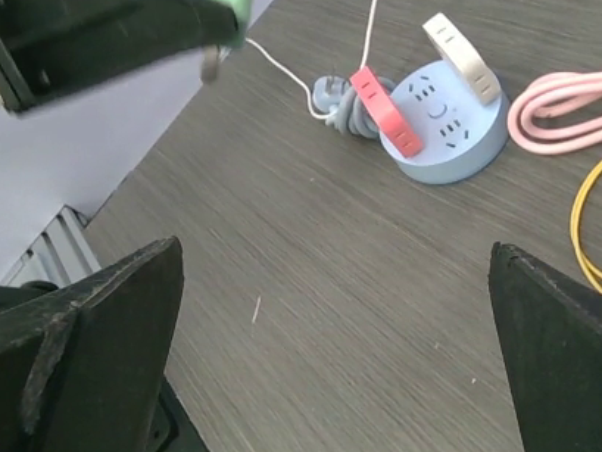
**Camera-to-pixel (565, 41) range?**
Approximately 42 cm.

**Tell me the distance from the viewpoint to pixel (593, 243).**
Approximately 35 cm.

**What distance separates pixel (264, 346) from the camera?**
Approximately 47 cm.

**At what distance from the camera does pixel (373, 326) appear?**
Approximately 42 cm.

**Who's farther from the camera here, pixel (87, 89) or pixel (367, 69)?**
Pixel (367, 69).

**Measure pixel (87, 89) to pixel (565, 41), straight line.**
Approximately 36 cm.

